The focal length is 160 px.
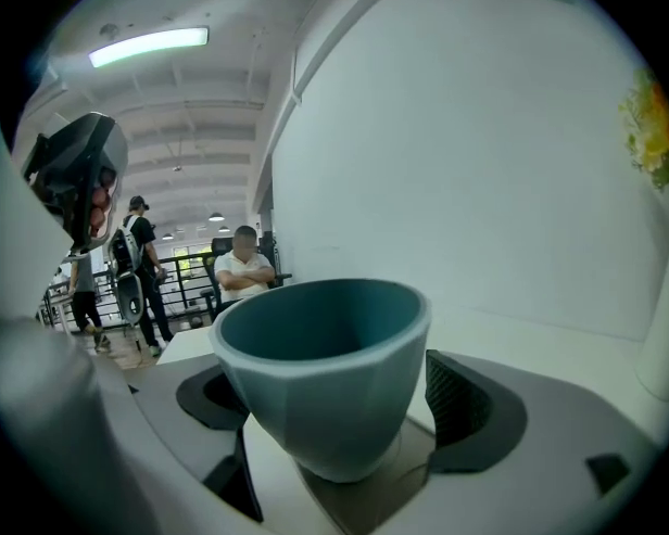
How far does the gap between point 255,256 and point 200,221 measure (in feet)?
18.44

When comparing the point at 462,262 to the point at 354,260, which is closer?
the point at 462,262

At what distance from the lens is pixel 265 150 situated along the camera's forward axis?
1974mm

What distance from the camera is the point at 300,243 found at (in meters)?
1.24

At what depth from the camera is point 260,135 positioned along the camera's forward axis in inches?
88.64

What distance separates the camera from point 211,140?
8.404 feet

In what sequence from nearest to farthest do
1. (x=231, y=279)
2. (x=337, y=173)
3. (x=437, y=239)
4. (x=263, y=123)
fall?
1. (x=437, y=239)
2. (x=337, y=173)
3. (x=231, y=279)
4. (x=263, y=123)

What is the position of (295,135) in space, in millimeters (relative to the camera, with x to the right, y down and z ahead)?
(-305, -1014, 1038)

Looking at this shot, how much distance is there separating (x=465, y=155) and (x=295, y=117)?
133.5cm

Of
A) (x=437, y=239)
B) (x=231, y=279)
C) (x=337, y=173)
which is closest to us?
(x=437, y=239)

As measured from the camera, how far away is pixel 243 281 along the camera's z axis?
1.11 meters

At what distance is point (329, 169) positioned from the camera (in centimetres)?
74.1

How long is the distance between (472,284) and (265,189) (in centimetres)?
347.2

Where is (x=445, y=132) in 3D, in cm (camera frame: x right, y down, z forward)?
(26.8, -32.9, 27.9)

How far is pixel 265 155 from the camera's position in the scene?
1.79 meters

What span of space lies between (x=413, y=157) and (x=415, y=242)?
0.799 ft

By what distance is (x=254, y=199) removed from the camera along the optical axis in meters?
3.43

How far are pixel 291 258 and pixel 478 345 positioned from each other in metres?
1.44

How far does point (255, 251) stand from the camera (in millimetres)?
1268

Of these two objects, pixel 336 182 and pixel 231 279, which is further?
pixel 231 279

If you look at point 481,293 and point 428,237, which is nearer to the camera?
point 481,293

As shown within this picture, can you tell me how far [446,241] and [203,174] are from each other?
232.50 inches

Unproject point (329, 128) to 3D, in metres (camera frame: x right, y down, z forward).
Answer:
(-0.031, -0.699, 0.676)
